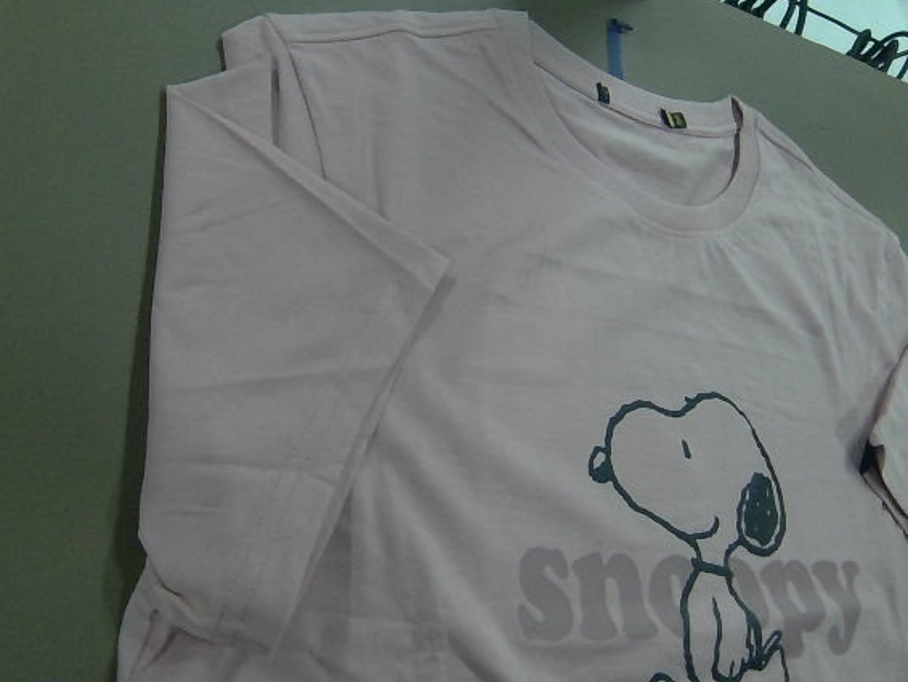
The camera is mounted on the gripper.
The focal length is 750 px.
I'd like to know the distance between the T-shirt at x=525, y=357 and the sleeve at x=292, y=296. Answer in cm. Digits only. 11
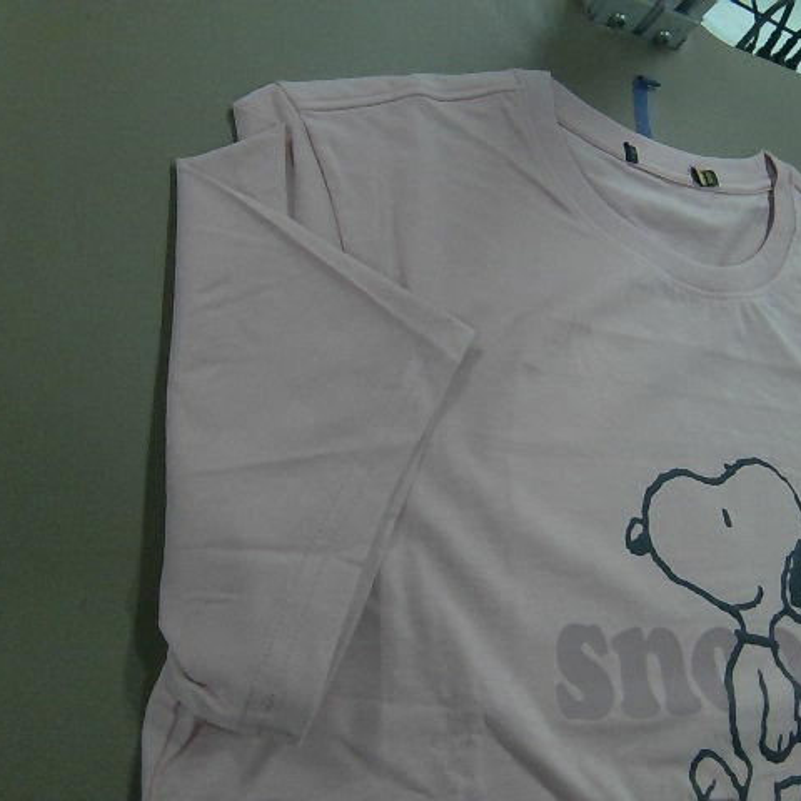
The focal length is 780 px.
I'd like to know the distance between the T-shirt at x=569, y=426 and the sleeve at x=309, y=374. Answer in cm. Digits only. 12
